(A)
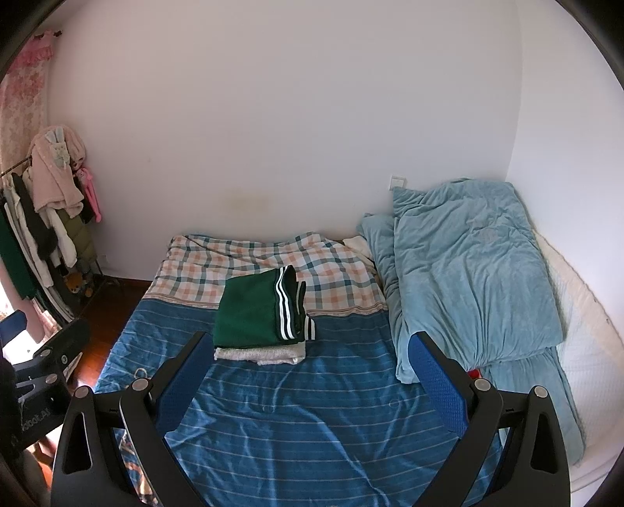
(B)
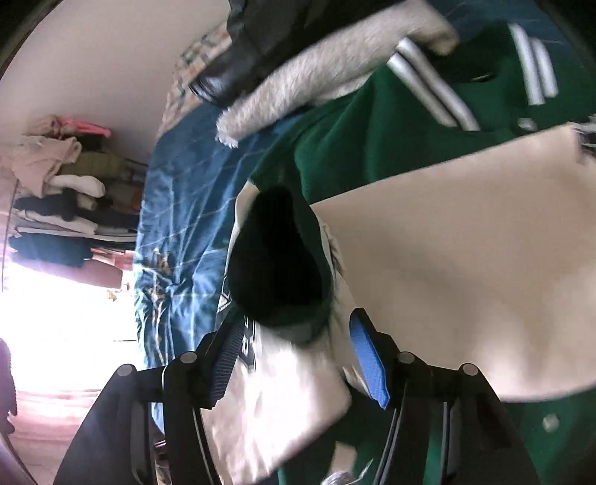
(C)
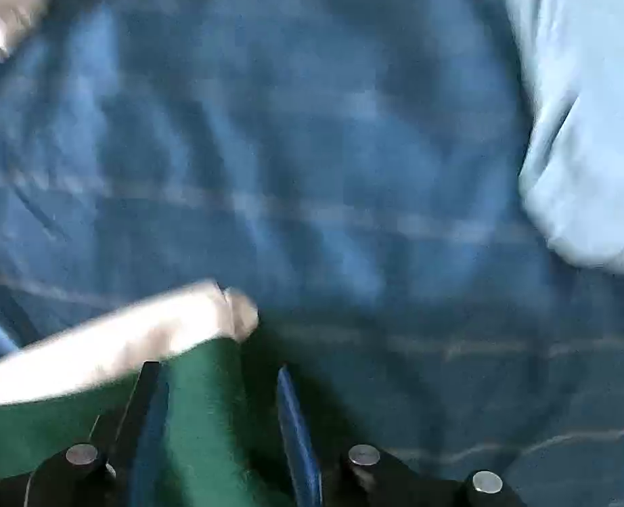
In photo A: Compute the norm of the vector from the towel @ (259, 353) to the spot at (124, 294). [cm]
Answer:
My estimate is 148.0 centimetres.
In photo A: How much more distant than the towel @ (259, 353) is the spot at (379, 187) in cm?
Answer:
36.9 centimetres.
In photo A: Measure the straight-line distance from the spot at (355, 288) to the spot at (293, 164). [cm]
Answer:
I'd say 61.8 centimetres.
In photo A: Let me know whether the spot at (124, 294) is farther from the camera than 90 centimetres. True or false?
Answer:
true
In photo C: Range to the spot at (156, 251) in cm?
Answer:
21.5 centimetres or so.
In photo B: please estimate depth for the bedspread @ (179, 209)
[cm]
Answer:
About 40.3 centimetres.
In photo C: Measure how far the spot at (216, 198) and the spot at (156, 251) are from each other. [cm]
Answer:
Close to 4.5 centimetres.
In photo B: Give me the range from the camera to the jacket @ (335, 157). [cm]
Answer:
Maybe 19.1 centimetres.
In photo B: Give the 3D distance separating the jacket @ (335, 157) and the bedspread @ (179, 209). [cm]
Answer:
Roughly 34.0 centimetres in a straight line.
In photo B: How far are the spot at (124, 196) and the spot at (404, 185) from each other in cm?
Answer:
About 174.4 centimetres, straight-line.
